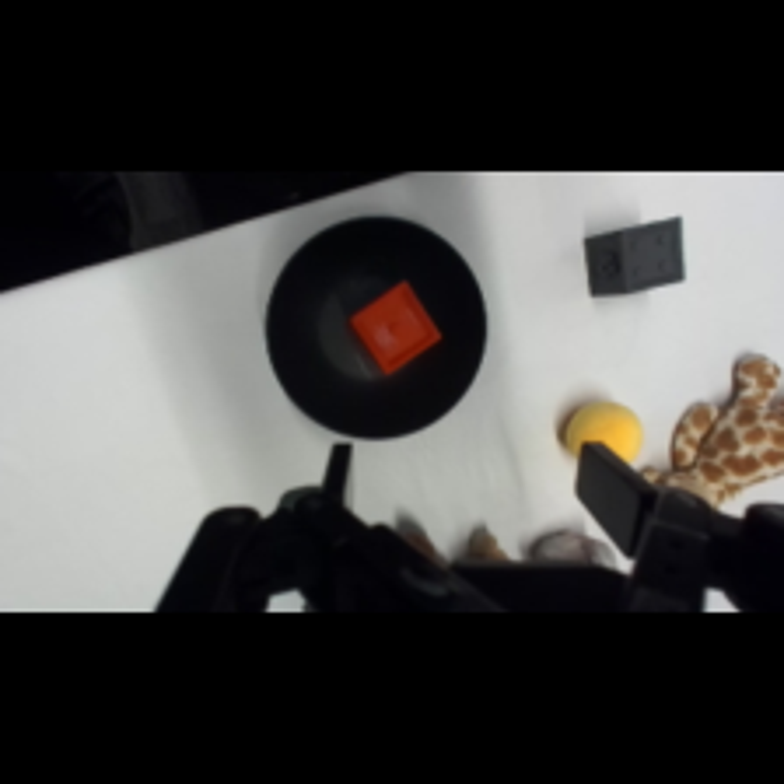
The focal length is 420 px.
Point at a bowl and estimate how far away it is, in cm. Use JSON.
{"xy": [320, 274], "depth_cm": 36.5}
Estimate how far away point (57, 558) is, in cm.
39.9
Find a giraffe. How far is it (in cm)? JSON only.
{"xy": [736, 428], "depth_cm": 42.4}
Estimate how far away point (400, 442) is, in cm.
42.3
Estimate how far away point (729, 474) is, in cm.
42.3
